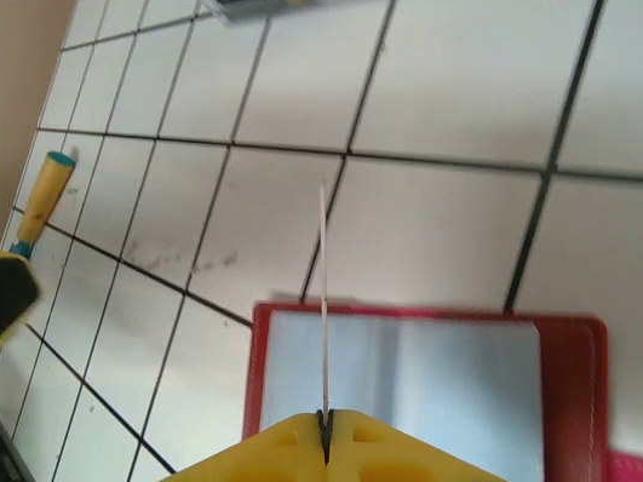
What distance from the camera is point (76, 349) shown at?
15.19 inches

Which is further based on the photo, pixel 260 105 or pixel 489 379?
pixel 260 105

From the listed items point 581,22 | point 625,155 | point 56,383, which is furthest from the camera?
point 56,383

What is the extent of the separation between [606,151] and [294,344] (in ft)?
0.484

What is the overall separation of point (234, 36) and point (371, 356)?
0.822 feet

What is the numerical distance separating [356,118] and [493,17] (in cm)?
7.5

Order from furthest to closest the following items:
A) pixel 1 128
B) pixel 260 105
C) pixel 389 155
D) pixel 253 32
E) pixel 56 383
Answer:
1. pixel 1 128
2. pixel 56 383
3. pixel 253 32
4. pixel 260 105
5. pixel 389 155

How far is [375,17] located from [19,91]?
553mm

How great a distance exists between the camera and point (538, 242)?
173 millimetres

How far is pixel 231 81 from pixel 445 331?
22.8 cm

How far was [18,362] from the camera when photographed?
1.516 ft

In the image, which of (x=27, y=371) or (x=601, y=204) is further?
(x=27, y=371)

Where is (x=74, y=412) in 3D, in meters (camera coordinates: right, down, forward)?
(-0.195, 0.135, 0.367)

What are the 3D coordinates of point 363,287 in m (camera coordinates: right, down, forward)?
(0.019, 0.021, 0.218)

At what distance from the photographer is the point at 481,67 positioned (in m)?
0.206

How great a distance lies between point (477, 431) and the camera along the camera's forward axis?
0.162 metres

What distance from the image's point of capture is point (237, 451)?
73 millimetres

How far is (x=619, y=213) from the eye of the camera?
15.9 cm

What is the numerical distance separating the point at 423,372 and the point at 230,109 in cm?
21.9

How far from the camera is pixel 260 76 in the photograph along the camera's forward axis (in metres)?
0.307

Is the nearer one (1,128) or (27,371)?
(27,371)

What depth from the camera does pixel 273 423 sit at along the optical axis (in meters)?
0.221

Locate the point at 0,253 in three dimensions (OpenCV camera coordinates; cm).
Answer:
(-11.0, 0.4, 16.1)
